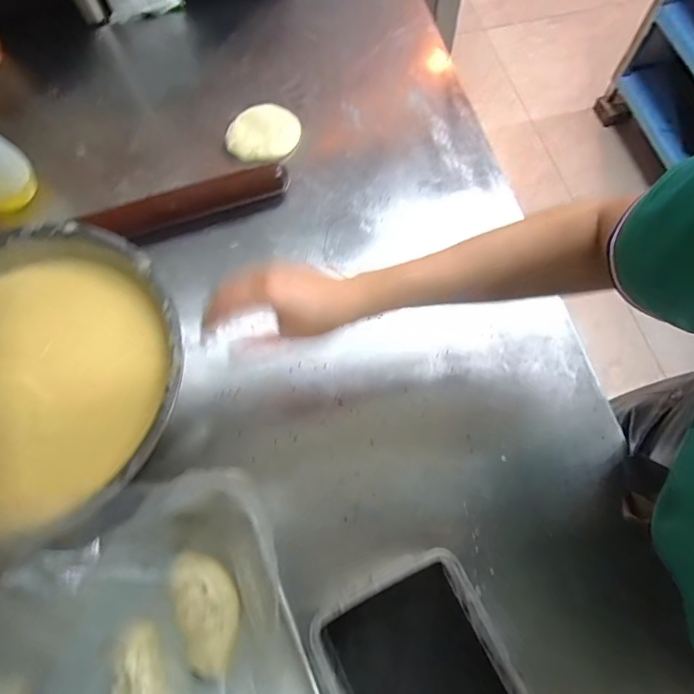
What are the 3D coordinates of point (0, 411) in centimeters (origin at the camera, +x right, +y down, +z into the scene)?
(-33.9, 6.3, 44.9)

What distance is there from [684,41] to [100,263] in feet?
5.82

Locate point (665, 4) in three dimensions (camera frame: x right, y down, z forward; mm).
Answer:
(934, -1007, 1347)

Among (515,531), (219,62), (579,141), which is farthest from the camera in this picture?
(579,141)

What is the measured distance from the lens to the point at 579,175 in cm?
166.9

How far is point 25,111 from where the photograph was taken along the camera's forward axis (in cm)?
76.1

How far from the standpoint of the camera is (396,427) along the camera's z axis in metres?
0.50

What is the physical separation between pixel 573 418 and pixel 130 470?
448 mm

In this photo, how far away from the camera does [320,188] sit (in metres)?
0.62

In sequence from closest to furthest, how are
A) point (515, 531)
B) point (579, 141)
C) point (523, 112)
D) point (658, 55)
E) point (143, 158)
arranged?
point (515, 531) → point (143, 158) → point (658, 55) → point (579, 141) → point (523, 112)

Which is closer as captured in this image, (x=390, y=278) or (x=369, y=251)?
(x=390, y=278)

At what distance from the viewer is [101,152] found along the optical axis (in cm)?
64.2

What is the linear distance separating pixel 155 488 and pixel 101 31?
0.78m

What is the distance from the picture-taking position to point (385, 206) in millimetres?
599

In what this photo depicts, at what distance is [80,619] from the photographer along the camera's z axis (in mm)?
381

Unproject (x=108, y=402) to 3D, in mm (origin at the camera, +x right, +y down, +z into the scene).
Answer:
(-242, 56, 465)

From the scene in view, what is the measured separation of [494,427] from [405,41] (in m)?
0.62

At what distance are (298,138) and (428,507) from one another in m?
0.51

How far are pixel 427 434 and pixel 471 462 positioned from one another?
0.172 ft

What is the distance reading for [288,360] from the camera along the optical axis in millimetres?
520

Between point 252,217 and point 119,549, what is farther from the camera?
point 252,217

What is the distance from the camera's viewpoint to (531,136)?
5.426 ft

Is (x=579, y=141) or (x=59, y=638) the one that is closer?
(x=59, y=638)
